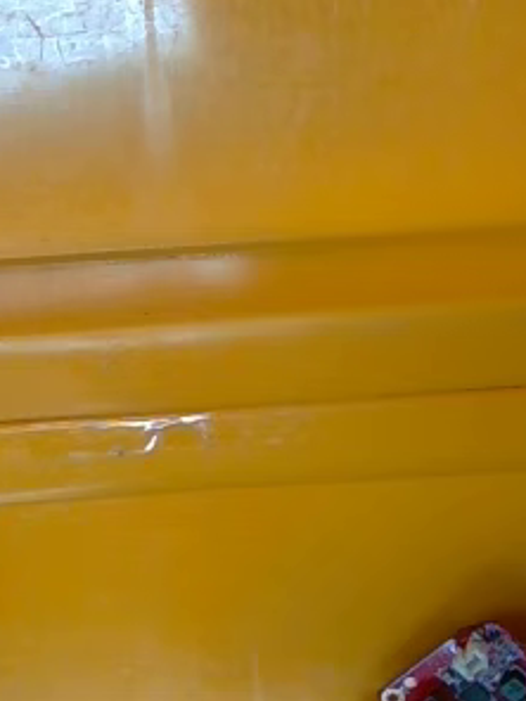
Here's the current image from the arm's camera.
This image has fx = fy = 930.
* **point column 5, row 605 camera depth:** 23.9 cm
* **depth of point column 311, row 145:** 21.1 cm
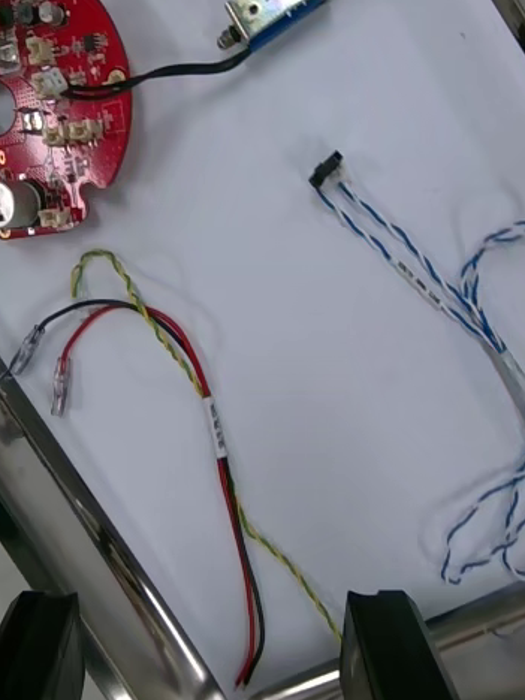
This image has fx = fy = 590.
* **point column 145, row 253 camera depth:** 20.9 cm
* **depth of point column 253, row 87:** 19.2 cm
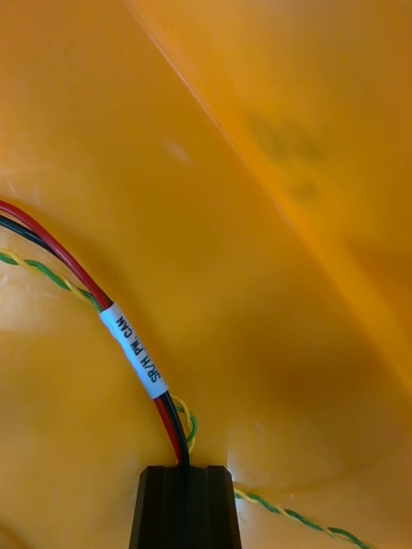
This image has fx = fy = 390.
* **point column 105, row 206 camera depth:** 8.3 cm
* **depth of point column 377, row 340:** 9.6 cm
